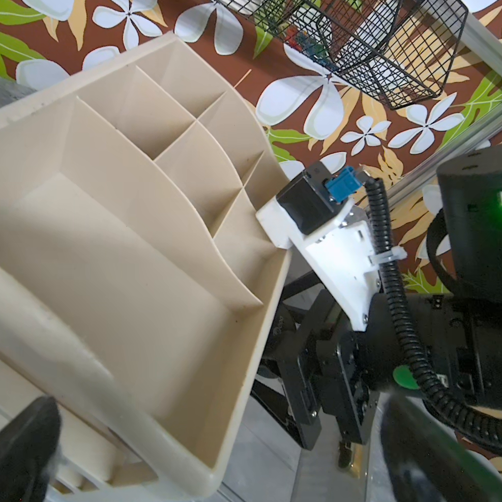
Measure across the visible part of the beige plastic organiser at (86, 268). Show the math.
True span ≈ 16.5 cm
Edge pixels: (23, 99), (202, 496)
Apparent span = √((202 − 23)² + (496 − 99)²) = 435 px
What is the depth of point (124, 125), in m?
0.230
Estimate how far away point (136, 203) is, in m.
0.191
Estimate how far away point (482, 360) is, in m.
0.169
